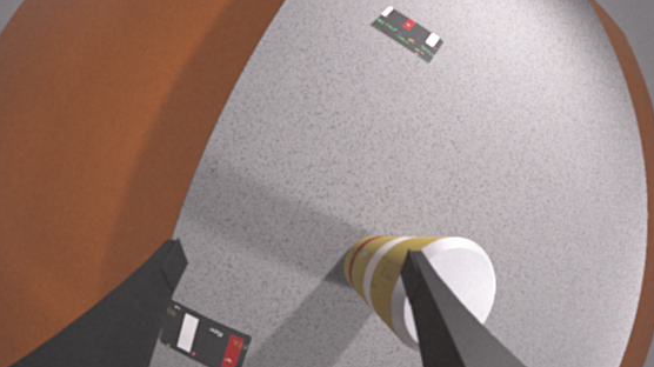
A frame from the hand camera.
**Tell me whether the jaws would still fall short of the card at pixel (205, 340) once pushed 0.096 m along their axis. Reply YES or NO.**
NO.

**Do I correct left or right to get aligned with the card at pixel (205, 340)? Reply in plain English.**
The lateral correction needed for the card at pixel (205, 340) is to the left.

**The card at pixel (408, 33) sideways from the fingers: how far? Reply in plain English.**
The off-center distance of the card at pixel (408, 33) from the gripper centerline is 0.123 m to the right.

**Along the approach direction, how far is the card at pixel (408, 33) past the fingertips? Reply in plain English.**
Counting only the direction the gripper points, the card at pixel (408, 33) is ahead of the jaw tips by 0.266 m.

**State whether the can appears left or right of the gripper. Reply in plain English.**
In the photo, the can is found to the right of the gripper.

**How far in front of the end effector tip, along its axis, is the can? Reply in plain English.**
Along the tool axis, the can sits beyond the tool tip by 0.007 m.

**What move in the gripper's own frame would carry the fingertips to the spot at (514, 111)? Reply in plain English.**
Seen from the gripper's frame, the fingertips reach the spot at (514, 111) by moving 0.267 m to the right, 0.015 m up and 0.212 m forward.

